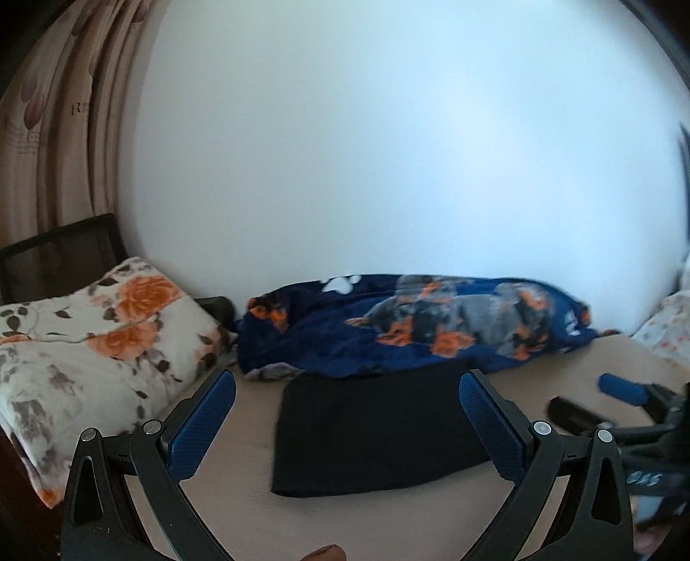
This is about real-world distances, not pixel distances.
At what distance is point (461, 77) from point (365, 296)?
0.593 meters

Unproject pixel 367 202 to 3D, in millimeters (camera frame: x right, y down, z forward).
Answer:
(49, -201, 568)

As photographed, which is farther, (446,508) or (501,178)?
(501,178)

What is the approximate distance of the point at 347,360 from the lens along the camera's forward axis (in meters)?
0.471

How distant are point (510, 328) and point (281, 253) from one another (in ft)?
1.728

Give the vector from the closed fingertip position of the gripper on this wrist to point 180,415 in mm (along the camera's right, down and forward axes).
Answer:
(-58, 8, -56)

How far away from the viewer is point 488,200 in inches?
21.18

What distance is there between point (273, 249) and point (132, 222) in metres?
0.524

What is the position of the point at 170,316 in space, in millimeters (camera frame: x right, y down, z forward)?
(-400, 53, 513)

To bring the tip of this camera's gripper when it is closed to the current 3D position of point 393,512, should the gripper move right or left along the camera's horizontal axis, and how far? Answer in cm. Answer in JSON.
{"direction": "right", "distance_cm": 5.4}

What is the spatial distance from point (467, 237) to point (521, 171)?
23.7 centimetres

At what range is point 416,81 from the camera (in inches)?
18.25

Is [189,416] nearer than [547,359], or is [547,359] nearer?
[189,416]

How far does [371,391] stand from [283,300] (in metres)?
0.271

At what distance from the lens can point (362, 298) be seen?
0.561 m

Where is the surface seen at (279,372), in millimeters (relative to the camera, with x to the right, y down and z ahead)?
(-125, 150, 479)

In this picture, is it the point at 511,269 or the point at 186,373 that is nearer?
the point at 186,373

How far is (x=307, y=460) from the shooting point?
0.285 metres

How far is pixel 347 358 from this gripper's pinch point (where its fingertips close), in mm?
350

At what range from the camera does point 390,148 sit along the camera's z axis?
0.527 metres

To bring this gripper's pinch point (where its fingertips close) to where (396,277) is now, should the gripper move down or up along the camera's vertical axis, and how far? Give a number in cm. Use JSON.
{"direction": "up", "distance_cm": 7.1}

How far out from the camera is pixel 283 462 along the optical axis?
27.9cm

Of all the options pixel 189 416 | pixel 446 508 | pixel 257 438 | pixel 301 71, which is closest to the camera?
pixel 189 416

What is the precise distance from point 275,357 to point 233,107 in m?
0.616

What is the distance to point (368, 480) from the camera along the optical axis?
0.829 feet

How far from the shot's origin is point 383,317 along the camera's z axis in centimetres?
49.7

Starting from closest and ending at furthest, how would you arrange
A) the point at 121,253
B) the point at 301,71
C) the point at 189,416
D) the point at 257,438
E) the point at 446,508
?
the point at 189,416
the point at 446,508
the point at 257,438
the point at 301,71
the point at 121,253
